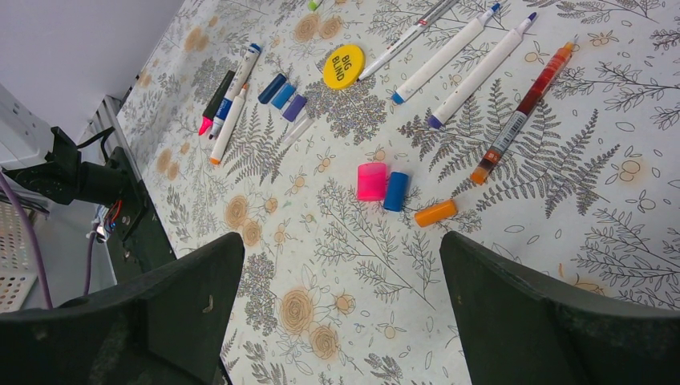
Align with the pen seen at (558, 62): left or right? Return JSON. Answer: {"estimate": "right"}
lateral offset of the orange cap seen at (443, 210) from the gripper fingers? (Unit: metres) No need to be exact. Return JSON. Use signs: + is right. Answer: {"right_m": 0.08}
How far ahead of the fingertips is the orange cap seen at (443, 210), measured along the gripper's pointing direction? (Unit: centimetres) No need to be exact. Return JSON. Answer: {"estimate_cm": 8}
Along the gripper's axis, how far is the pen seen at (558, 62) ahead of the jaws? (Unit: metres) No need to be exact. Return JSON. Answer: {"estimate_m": 0.14}
